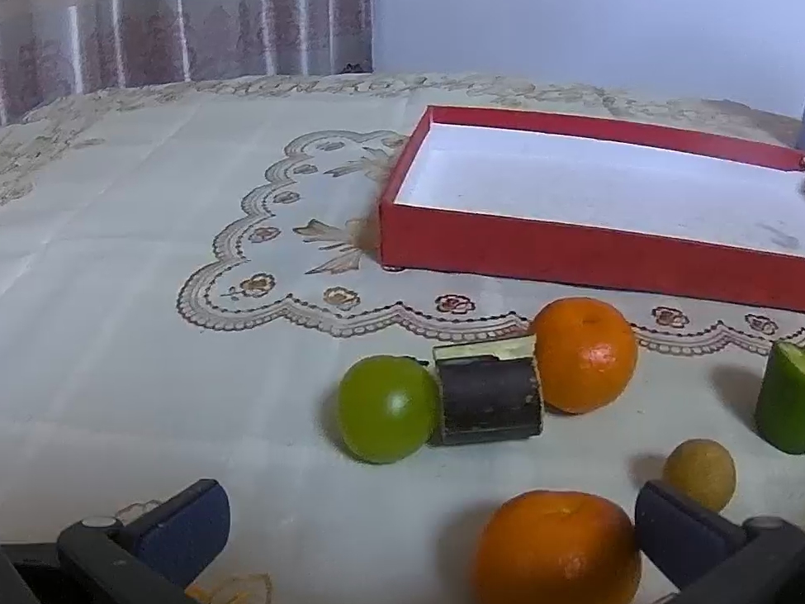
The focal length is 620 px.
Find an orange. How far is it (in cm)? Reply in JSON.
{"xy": [557, 567], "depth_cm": 13.2}
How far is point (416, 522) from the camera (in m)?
0.180
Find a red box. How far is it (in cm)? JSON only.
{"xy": [512, 193], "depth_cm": 37.9}
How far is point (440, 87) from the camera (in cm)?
60.0
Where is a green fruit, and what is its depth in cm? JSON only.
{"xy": [388, 395], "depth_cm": 18.8}
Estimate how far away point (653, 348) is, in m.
0.257
